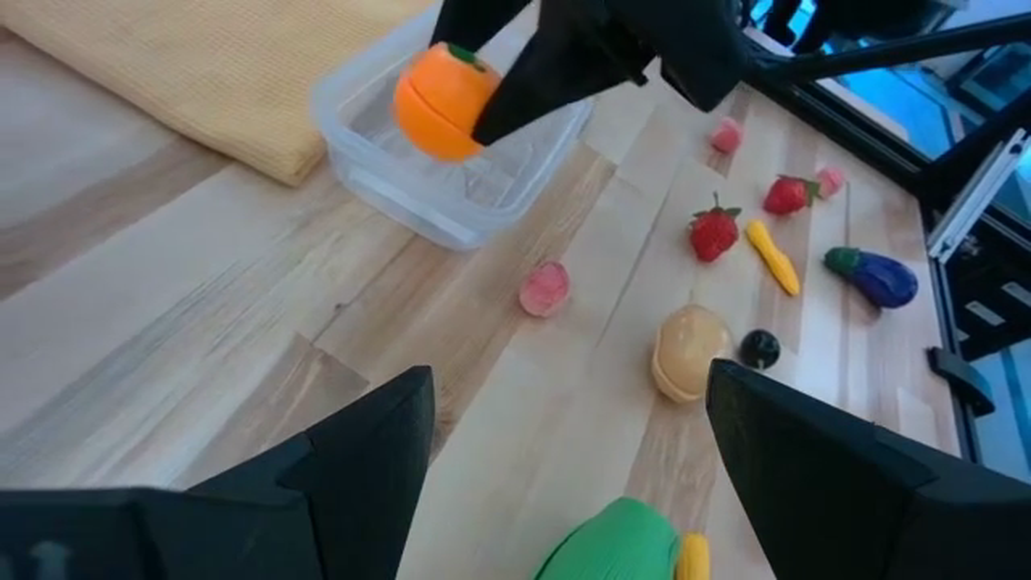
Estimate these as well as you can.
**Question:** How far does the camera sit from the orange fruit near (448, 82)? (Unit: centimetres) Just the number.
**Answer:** 23.2

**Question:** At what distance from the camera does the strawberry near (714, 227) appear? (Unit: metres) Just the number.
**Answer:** 0.371

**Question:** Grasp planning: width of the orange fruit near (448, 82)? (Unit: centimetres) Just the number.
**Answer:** 4.0

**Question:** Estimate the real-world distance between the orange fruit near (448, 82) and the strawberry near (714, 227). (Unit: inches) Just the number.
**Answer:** 8.8

